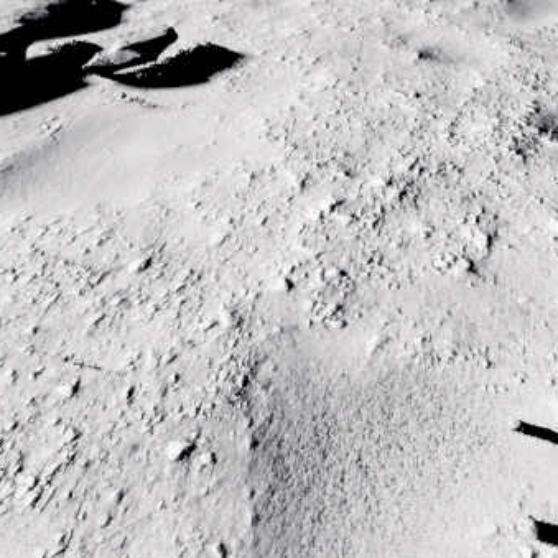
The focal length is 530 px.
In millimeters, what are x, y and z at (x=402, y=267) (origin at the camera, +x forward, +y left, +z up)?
(2138, -516, 51)

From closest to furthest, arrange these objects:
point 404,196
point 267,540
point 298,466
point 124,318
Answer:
point 267,540
point 298,466
point 124,318
point 404,196

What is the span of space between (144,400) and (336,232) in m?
1.03

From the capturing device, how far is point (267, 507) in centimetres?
159

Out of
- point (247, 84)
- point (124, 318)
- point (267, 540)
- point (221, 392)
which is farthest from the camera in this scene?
point (247, 84)

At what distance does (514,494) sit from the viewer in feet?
4.72

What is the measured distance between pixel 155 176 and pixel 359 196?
1201 mm

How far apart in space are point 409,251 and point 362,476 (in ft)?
3.18

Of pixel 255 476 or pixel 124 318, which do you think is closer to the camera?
pixel 255 476

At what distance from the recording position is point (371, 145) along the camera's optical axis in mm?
2867

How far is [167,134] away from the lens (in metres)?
3.41

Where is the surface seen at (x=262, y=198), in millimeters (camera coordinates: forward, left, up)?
(2696, 72, 419)

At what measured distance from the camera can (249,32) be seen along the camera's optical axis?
4560 mm

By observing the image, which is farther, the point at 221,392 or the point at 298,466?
the point at 221,392

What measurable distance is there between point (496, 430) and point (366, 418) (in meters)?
0.40

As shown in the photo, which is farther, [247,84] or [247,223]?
[247,84]

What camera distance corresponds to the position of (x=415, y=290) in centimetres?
203

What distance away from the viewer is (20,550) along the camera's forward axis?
1691 millimetres

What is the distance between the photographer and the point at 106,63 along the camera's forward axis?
12.9ft

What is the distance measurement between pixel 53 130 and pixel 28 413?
2.31 meters

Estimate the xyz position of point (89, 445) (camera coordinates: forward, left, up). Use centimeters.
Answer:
(188, 58, -51)

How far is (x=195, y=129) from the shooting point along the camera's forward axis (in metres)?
3.40

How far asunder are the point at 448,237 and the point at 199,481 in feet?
4.34
